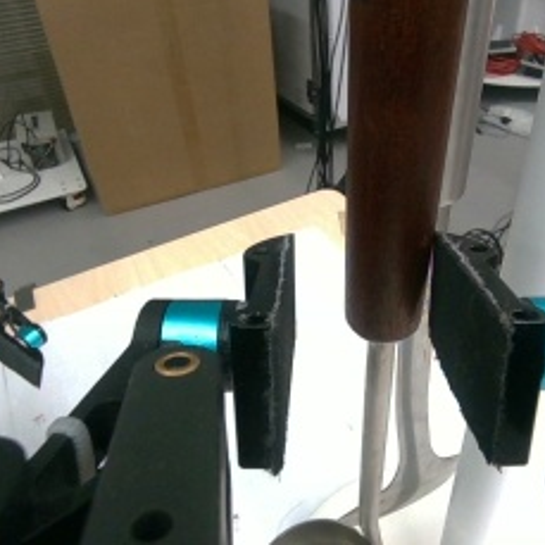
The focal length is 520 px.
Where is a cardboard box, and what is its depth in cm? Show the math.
Location: (158, 39)
Edge pixels: (65, 94), (271, 76)
Span in pixels = sqrt((271 - 65)**2 + (94 - 76)**2) = 207 px
Actual span ~ 72.3 cm
Depth = focal length * actual span / span in pixels = 520 * 72.3 / 207 = 181.6 cm
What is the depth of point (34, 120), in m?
2.19
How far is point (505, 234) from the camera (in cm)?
178.6
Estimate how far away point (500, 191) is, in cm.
201.1
